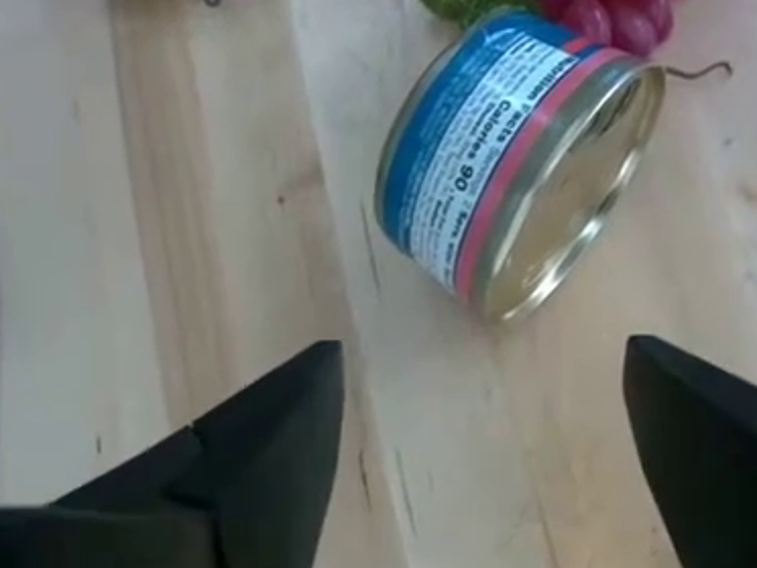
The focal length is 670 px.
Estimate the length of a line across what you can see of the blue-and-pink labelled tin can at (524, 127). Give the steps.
True size: about 7.2 cm
Opposite edges: (437, 278), (578, 35)
Size in pixels = sqrt((578 - 437)^2 + (278 - 35)^2) = 281 px
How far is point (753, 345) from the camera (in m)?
0.213
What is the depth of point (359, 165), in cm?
25.0
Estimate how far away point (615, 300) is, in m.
0.223
